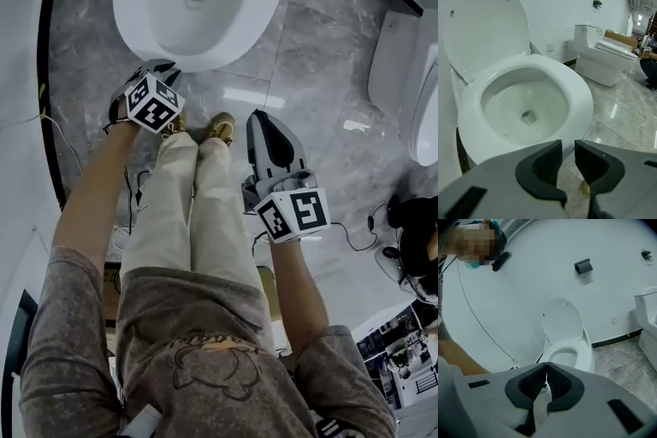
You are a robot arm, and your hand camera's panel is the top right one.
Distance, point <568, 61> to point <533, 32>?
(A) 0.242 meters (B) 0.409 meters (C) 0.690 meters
(C) 0.690 meters

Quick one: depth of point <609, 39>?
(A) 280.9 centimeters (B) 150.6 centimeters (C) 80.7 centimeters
(C) 80.7 centimeters

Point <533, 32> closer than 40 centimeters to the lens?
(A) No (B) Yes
(A) No

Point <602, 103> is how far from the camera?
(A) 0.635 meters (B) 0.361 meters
(A) 0.635 meters

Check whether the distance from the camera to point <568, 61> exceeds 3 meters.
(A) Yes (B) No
(B) No

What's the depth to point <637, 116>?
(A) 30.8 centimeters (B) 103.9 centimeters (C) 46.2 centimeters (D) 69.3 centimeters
(C) 46.2 centimeters

